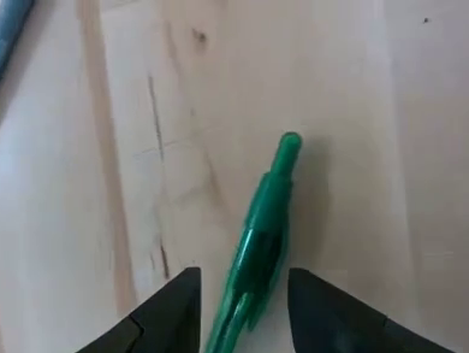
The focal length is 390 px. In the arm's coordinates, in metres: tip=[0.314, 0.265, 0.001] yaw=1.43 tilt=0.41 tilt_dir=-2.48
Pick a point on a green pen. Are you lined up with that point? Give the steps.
Green pen: pixel (251, 260)
Going straight down, the gripper lands at: (254, 285)
Gap right in the image ≈ 0.000 m
Gap up in the image ≈ 0.007 m
Image right, in the arm's axes = (cos(yaw), sin(yaw)) = (cos(1.43), sin(1.43)) = (0.140, 0.990)
Image up, in the arm's axes = (-sin(yaw), cos(yaw)) = (-0.990, 0.140)
Move = gap right × image right + gap up × image up = 0.000 × (0.140, 0.990) + 0.007 × (-0.990, 0.140) = (-0.007, 0.001) m
New position = tip + move = (0.314, 0.265) + (-0.007, 0.001) = (0.307, 0.266) m
Distance to move = √((-0.007)² + 0.001²) = 0.007 m
Lined up (within 0.02 m)? 0.007 < 0.02, so yes
